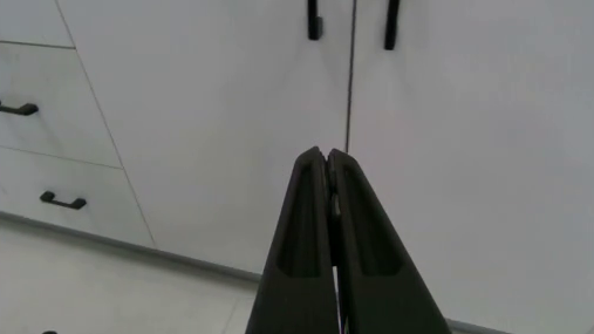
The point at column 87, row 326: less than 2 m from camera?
yes
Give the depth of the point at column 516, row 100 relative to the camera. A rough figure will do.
about 0.40 m
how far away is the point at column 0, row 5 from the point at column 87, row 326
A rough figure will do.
about 0.61 m
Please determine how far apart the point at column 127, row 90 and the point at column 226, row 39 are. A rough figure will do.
about 0.19 m
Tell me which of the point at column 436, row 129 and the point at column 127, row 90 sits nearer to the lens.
the point at column 436, row 129
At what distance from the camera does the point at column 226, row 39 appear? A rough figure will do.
about 0.45 m
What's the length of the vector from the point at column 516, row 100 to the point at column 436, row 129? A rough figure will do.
about 0.09 m
